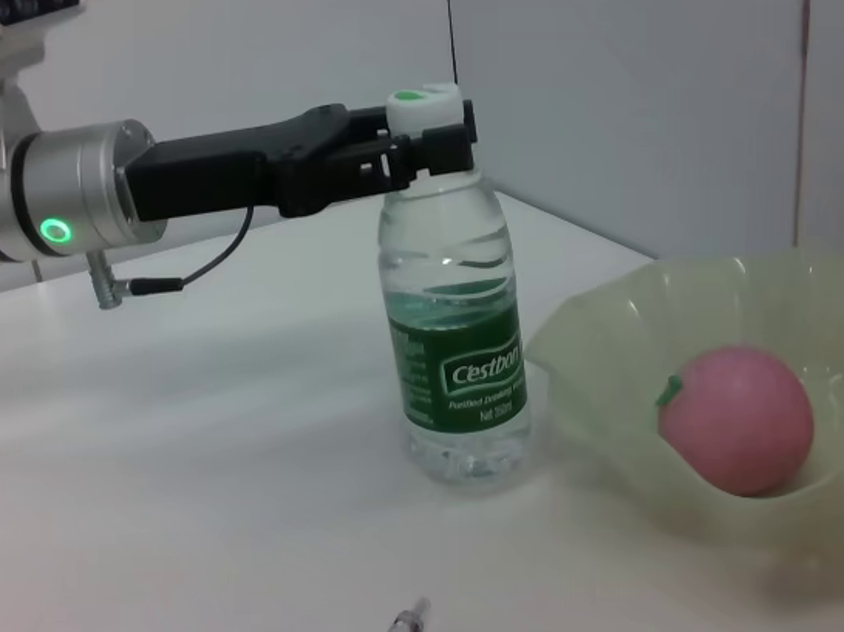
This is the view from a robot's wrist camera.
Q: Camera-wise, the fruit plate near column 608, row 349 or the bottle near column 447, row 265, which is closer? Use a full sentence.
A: Comparing how far the fruit plate near column 608, row 349 and the bottle near column 447, row 265 are from the camera, the nearer is the bottle.
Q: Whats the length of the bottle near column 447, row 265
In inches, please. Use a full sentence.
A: Lengthwise, the bottle near column 447, row 265 comes in at around 5.8 in.
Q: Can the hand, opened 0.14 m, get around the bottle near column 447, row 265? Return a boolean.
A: True
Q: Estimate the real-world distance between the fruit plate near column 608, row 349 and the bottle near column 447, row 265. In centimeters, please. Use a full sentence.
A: The distance separating the fruit plate near column 608, row 349 and the bottle near column 447, row 265 is roughly 12.1 cm.
